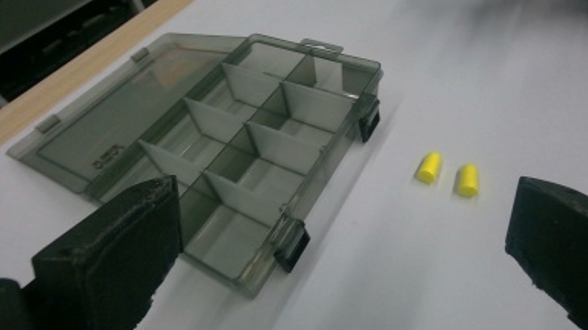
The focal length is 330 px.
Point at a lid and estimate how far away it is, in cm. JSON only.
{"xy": [74, 146], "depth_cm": 30.0}
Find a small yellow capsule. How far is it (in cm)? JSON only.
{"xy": [430, 165], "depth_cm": 24.1}
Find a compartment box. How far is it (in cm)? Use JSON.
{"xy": [238, 85], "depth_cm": 30.0}
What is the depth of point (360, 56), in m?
0.35
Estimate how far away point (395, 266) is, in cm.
21.4
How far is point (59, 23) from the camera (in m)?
1.86
